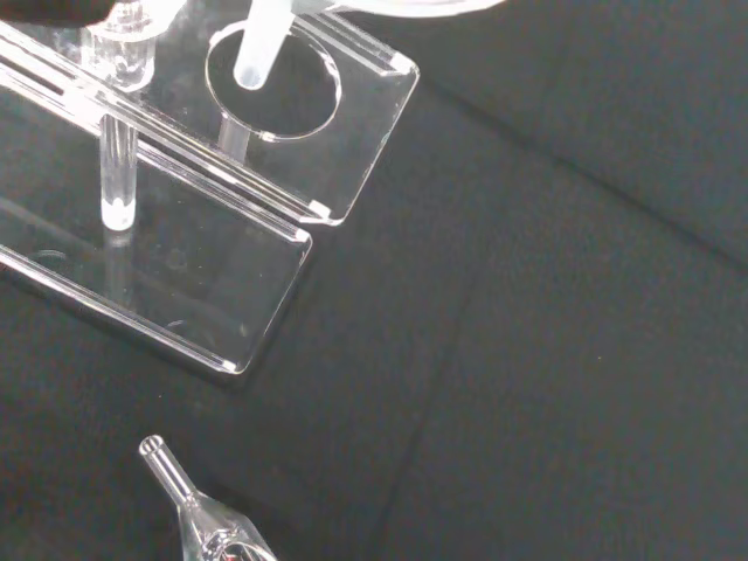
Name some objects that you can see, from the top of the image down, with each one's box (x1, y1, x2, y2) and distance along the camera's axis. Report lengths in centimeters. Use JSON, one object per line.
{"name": "clear acrylic rack", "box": [0, 0, 417, 376], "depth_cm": 41.4}
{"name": "clear glassware", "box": [81, 0, 185, 231], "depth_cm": 22.8}
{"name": "clear glassware", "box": [139, 435, 276, 561], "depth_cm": 34.3}

